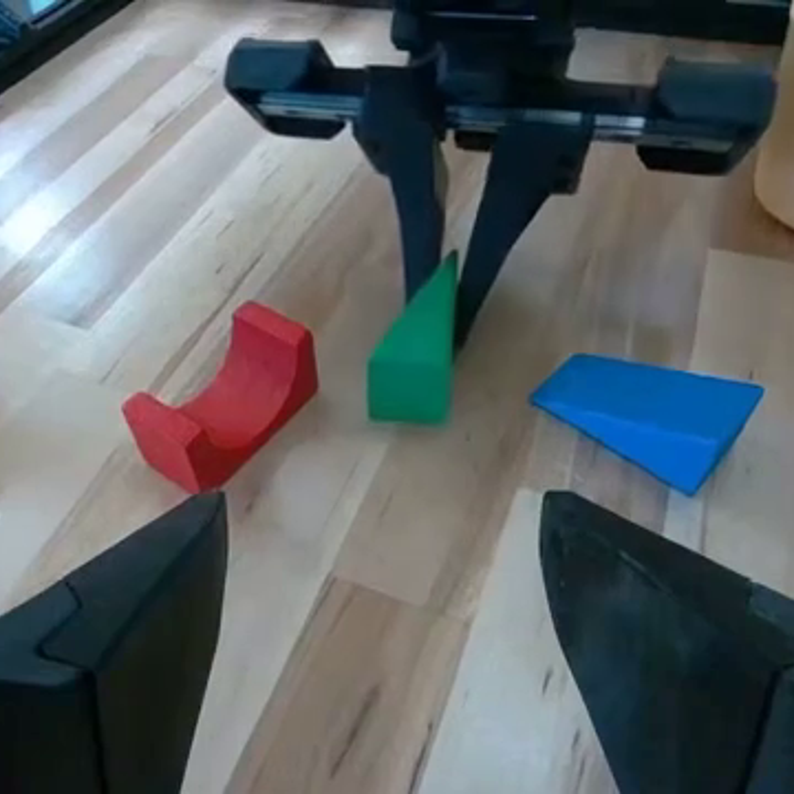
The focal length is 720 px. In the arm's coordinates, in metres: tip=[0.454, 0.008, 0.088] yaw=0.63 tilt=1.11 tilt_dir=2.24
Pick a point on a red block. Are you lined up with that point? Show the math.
Red block: at (201, 437)
Spot straight below the gripper: (399, 739)
Offset right in the picture: about -0.053 m
Offset up in the picture: about 0.078 m
Picture right, in the arm's axes = (cos(yaw), sin(yaw)) = (cos(0.63), sin(0.63)) = (0.808, 0.589)
Picture up, in the arm's axes = (-sin(yaw), cos(yaw)) = (-0.589, 0.808)
Move = offset right * picture right + offset up * picture up = -0.053 * (0.808, 0.589) + 0.078 * (-0.589, 0.808) = (-0.089, 0.032) m
Target = tip + move = (0.454, 0.008) + (-0.089, 0.032) = (0.365, 0.040) m
Length of the move = sqrt((-0.089)^2 + 0.032^2) = 0.095 m
Lined up (within 0.02 m)? 0.095 >= 0.02, so no
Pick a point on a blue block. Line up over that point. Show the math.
Blue block: at (662, 415)
Spot straight below the gripper: (399, 739)
Offset right in the picture: about 0.086 m
Offset up in the picture: about 0.084 m
Picture right, in the arm's axes = (cos(yaw), sin(yaw)) = (cos(0.63), sin(0.63)) = (0.808, 0.589)
Picture up, in the arm's axes = (-sin(yaw), cos(yaw)) = (-0.589, 0.808)
Move = offset right * picture right + offset up * picture up = 0.086 * (0.808, 0.589) + 0.084 * (-0.589, 0.808) = (0.020, 0.119) m
Target = tip + move = (0.454, 0.008) + (0.020, 0.119) = (0.474, 0.127) m
Length of the move = sqrt(0.020^2 + 0.119^2) = 0.121 m
Lined up to begin with (within 0.02 m)? 0.121 >= 0.02, so no
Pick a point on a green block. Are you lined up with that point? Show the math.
Green block: at (413, 356)
Spot straight below the gripper: (399, 739)
Offset right in the picture: about 0.012 m
Offset up in the picture: about 0.105 m
Picture right, in the arm's axes = (cos(yaw), sin(yaw)) = (cos(0.63), sin(0.63)) = (0.808, 0.589)
Picture up, in the arm's axes = (-sin(yaw), cos(yaw)) = (-0.589, 0.808)
Move = offset right * picture right + offset up * picture up = 0.012 * (0.808, 0.589) + 0.105 * (-0.589, 0.808) = (-0.052, 0.092) m
Target = tip + move = (0.454, 0.008) + (-0.052, 0.092) = (0.402, 0.100) m
Length of the move = sqrt((-0.052)^2 + 0.092^2) = 0.106 m
Lined up (within 0.02 m)? 0.106 >= 0.02, so no
